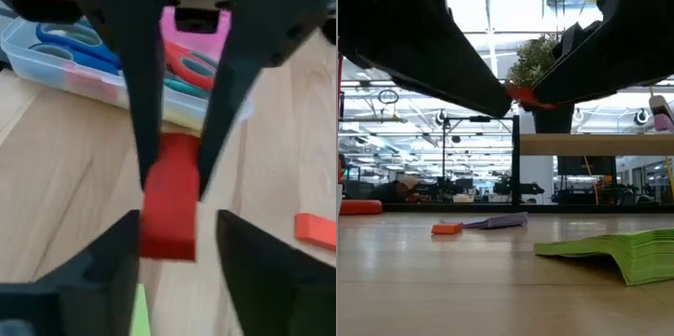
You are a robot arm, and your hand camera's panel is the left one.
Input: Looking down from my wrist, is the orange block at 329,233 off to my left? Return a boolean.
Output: false
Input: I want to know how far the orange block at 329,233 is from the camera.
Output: 214 mm
